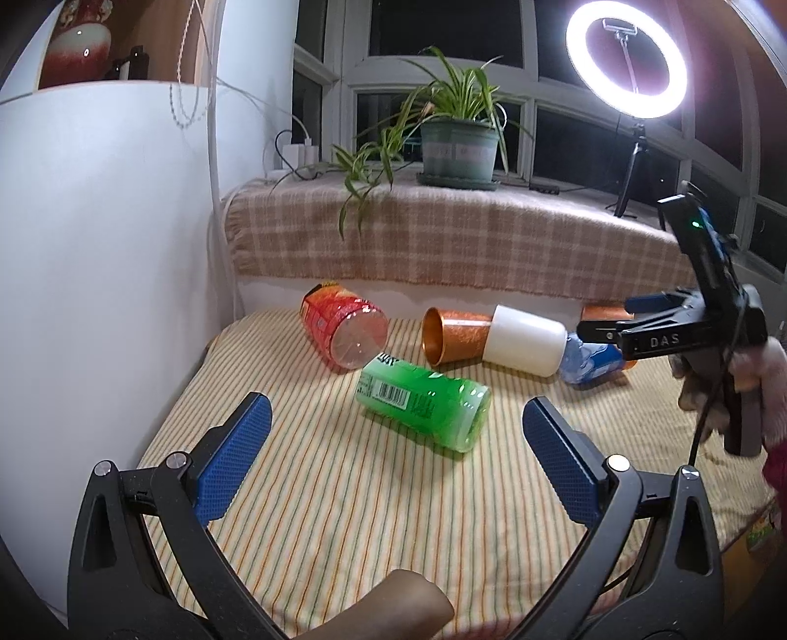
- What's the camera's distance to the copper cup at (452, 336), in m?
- The copper cup at (452, 336) sits about 0.338m away.
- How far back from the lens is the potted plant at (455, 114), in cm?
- Looks like 40.3cm.
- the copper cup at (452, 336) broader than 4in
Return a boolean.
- False
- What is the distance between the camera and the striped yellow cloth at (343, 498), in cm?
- About 21.5cm.
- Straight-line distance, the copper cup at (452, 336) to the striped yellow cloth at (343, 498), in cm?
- Roughly 20.7cm in a straight line.
